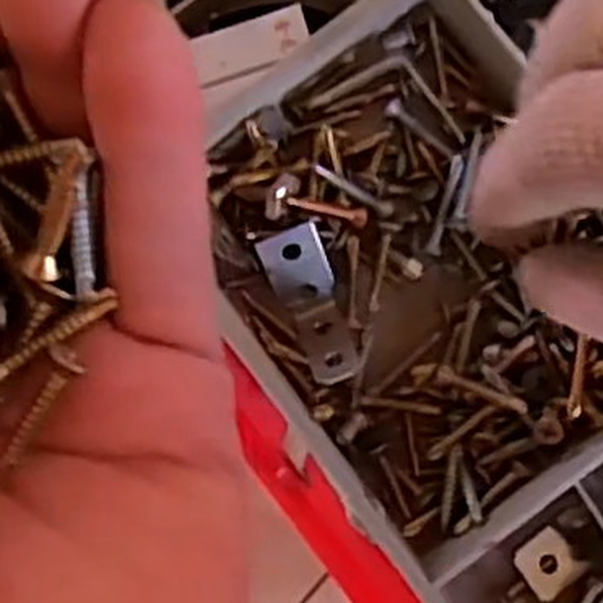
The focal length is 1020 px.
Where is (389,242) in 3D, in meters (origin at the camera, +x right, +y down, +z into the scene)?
(0.024, -0.016, 0.279)

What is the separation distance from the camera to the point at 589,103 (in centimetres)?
17.8

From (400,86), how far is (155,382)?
0.152 meters

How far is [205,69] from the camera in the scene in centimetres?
34.5

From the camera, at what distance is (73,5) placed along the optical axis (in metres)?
0.136

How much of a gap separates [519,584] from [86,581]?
17.0cm

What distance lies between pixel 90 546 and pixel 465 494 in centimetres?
14.8

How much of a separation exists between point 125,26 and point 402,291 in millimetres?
161

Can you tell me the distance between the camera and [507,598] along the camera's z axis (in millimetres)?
285

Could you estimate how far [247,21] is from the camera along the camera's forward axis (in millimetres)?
351

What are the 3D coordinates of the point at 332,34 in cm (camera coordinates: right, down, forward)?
(0.8, -7.3, 27.4)

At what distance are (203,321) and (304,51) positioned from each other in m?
0.130

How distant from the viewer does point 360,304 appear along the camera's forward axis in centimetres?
28.3

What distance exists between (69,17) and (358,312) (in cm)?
16.0

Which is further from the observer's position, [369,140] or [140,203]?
[369,140]

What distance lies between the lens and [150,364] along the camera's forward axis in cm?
16.0

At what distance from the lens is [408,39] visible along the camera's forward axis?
28.3cm

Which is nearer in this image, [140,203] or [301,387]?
[140,203]

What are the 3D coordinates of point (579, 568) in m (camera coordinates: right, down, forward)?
(0.076, 0.073, 0.286)

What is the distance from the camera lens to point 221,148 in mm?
277

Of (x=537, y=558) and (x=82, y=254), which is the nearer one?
(x=82, y=254)
